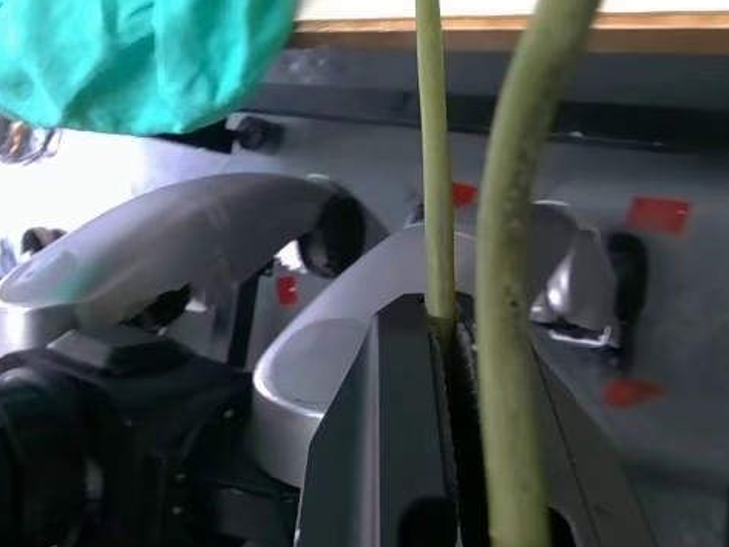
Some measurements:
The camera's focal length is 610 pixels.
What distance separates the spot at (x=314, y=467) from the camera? 68 millimetres
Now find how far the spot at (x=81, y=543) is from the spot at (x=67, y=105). 189 millimetres
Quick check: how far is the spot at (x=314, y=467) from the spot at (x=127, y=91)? 208 millimetres
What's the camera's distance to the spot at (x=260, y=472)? 279 millimetres
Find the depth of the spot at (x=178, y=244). 430 millimetres
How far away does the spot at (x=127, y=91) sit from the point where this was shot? 233 millimetres
